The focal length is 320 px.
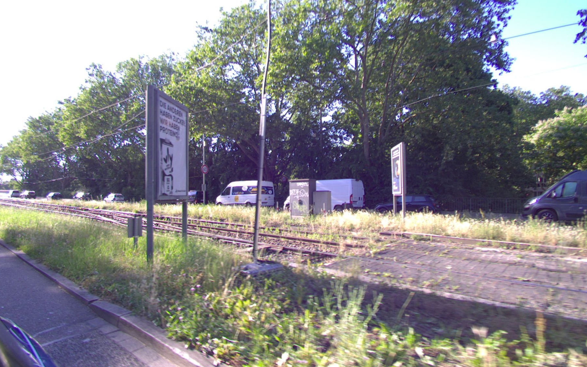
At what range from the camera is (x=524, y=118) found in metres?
60.8

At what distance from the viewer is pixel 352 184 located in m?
21.2

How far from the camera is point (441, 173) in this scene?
2431 cm

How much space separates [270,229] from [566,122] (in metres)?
47.0

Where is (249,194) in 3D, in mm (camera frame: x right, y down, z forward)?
(-3596, 879, 26474)

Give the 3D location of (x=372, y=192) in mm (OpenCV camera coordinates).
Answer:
(6444, 723, 26569)

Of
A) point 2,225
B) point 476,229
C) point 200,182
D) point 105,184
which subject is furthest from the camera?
point 105,184

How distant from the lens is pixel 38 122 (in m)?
62.6

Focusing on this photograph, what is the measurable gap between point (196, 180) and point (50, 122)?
4333 cm

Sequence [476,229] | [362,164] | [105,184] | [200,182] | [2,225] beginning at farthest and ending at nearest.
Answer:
[105,184] > [200,182] > [362,164] > [2,225] > [476,229]

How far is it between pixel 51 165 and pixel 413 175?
81.0 meters

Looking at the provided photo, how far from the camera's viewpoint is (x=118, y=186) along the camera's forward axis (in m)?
52.3

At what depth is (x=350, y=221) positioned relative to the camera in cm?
1273

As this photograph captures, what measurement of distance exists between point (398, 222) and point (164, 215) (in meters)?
15.3

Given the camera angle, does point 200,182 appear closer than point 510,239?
No

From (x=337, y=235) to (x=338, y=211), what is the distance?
141 inches

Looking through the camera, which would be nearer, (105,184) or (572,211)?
(572,211)

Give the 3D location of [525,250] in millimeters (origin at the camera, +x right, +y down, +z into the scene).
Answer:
(6076, 1705, 8592)

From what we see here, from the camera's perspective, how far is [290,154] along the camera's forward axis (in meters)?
34.4

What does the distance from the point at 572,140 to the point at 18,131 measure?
98427 mm

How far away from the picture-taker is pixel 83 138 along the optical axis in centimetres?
4445

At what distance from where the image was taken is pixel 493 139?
2290 centimetres

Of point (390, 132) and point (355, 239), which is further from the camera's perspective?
point (390, 132)
